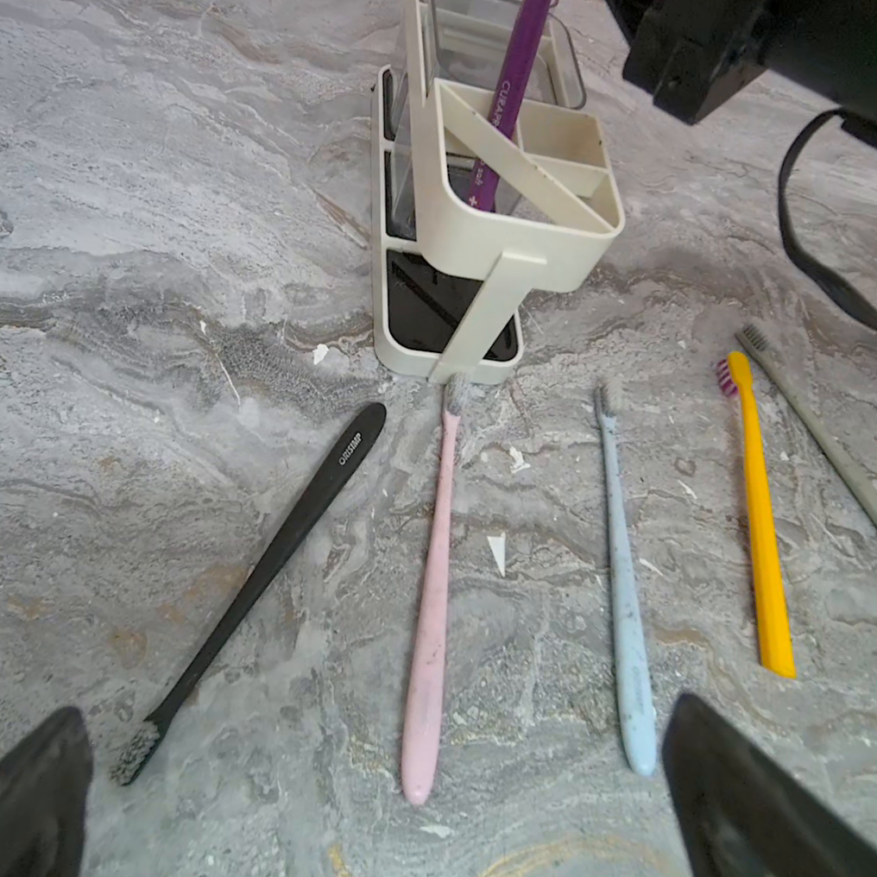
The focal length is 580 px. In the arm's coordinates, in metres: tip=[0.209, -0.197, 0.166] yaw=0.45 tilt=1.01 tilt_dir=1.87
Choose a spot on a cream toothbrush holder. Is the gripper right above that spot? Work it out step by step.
Cream toothbrush holder: pixel (514, 258)
Where the gripper would land: (285, 741)
Error right in the picture ≈ 0.070 m
Error up in the picture ≈ 0.158 m
Picture right, in the arm's axes = (cos(yaw), sin(yaw)) = (cos(0.45), sin(0.45)) = (0.900, 0.435)
Picture up, in the arm's axes = (-sin(yaw), cos(yaw)) = (-0.435, 0.900)
Move = error right × picture right + error up × picture up = 0.070 × (0.900, 0.435) + 0.158 × (-0.435, 0.900) = (-0.006, 0.173) m
New position = tip + move = (0.209, -0.197) + (-0.006, 0.173) = (0.203, -0.024) m
Length of the move = √((-0.006)² + 0.173²) = 0.173 m
Lined up (within 0.02 m)? 0.173 ≥ 0.02, so no
